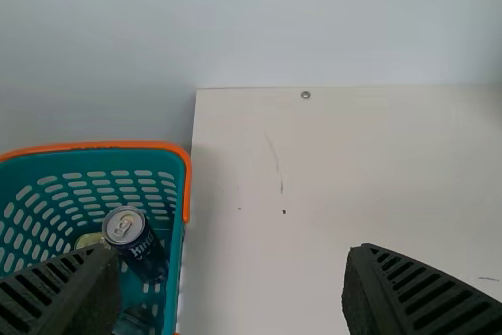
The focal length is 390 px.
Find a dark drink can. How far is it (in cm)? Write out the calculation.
Position in the image: (127, 230)
Opposite edges: (123, 258), (152, 231)
Span in pixels = sqrt((152 - 123)**2 + (258 - 231)**2) = 40 px
True span ~ 5.2 cm
Distance = focal length * true span / span in pixels = 390 * 5.2 / 40 = 50.7 cm
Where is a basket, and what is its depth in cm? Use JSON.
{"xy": [32, 200], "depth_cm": 54.5}
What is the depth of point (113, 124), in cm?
67.3
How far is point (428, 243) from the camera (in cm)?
47.8
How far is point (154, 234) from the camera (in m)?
0.522
